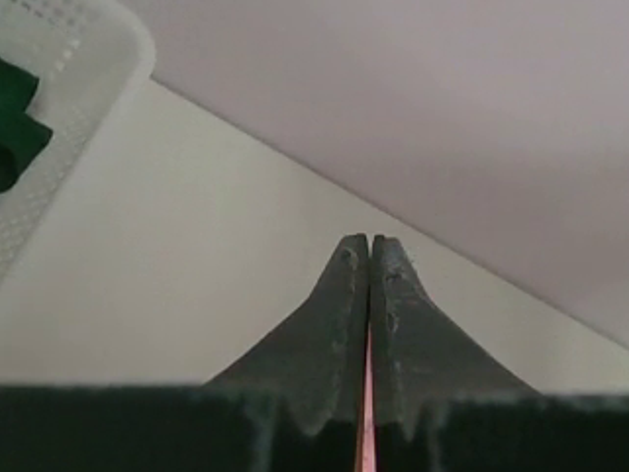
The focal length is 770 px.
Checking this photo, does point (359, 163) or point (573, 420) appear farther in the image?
point (359, 163)

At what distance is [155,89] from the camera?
667mm

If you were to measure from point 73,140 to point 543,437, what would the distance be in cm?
53.7

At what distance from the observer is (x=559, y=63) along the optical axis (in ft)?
1.78

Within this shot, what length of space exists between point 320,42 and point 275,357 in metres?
0.52

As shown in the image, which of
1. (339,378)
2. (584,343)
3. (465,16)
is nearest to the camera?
(339,378)

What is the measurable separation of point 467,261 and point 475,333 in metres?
0.08

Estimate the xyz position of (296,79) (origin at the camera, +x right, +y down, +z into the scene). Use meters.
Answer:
(-0.017, -0.131, 0.626)

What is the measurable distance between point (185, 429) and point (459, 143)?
638mm

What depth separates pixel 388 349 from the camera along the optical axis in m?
0.09

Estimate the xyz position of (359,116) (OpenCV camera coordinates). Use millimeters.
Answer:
(37, -104, 650)

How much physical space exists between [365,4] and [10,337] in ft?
1.11

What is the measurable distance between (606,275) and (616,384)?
181mm

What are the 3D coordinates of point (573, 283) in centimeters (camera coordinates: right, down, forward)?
(28.1, 5.1, 82.5)

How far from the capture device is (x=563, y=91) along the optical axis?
568 mm

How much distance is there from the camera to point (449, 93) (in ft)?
1.97

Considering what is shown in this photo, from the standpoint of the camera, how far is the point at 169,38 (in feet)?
2.02

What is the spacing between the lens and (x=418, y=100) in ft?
2.02

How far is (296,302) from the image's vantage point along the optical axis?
2.231ft

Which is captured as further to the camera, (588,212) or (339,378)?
(588,212)

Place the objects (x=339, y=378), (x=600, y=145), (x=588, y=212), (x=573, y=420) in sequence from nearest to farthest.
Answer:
1. (x=573, y=420)
2. (x=339, y=378)
3. (x=600, y=145)
4. (x=588, y=212)

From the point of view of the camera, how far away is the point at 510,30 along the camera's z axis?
1.726 feet
